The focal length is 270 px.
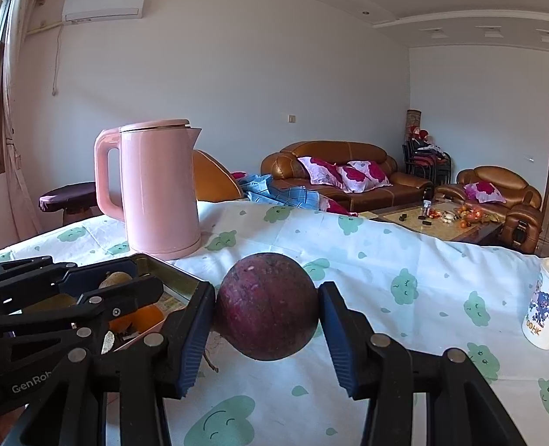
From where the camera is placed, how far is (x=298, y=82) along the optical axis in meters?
2.80

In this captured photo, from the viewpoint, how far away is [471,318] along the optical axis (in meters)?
0.27

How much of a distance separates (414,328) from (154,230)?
1.331ft

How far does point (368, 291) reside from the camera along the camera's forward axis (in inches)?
13.76

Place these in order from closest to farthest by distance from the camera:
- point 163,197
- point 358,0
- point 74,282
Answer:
point 74,282, point 163,197, point 358,0

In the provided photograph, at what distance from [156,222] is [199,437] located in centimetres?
33.4

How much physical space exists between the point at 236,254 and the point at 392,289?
25.8 cm

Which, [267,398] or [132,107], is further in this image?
[132,107]

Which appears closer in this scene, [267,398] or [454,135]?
[267,398]

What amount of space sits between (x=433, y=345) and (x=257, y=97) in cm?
281.2

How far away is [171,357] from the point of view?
7.0 cm

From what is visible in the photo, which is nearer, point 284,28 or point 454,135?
point 284,28

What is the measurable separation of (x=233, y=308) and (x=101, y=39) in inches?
107.73

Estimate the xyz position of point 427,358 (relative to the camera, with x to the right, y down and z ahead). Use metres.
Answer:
(0.050, 0.044, 0.069)

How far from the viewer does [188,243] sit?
0.45 metres

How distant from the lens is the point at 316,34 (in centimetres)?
271.6

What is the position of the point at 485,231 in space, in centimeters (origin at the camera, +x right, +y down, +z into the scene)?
(154.3, 6.9, 151.1)

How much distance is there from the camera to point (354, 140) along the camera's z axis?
345.0 centimetres

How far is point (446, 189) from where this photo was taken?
2.85 m

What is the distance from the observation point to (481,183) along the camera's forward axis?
8.627 feet

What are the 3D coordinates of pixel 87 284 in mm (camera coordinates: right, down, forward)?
(-119, 40, 139)

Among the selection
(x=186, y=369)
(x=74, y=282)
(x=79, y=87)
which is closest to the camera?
(x=186, y=369)

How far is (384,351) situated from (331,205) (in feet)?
5.48
